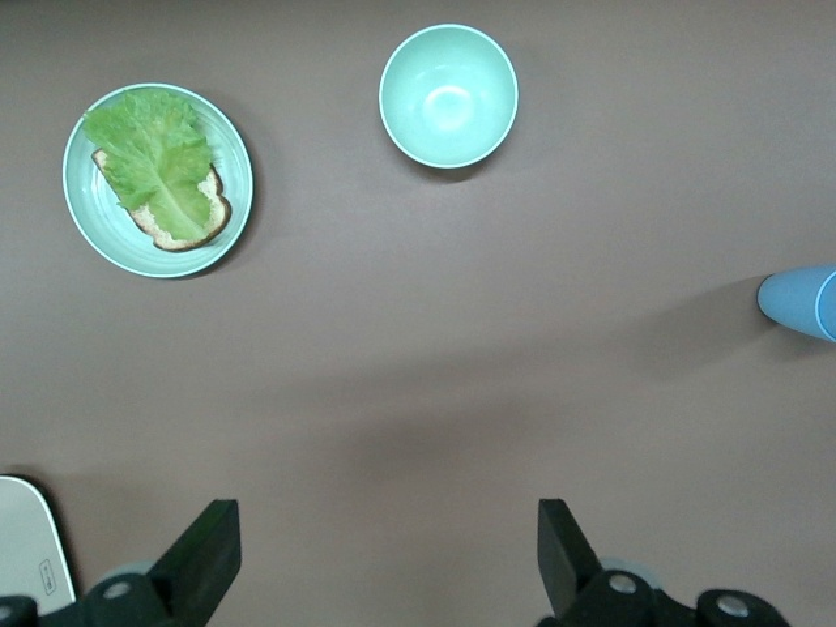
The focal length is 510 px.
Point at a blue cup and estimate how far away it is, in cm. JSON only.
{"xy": [797, 297], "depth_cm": 49.6}
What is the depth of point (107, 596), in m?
0.101
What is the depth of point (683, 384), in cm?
58.0
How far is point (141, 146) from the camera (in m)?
0.523
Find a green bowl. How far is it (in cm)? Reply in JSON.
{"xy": [448, 84], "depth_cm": 53.3}
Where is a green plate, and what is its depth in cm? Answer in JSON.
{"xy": [106, 225], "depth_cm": 55.1}
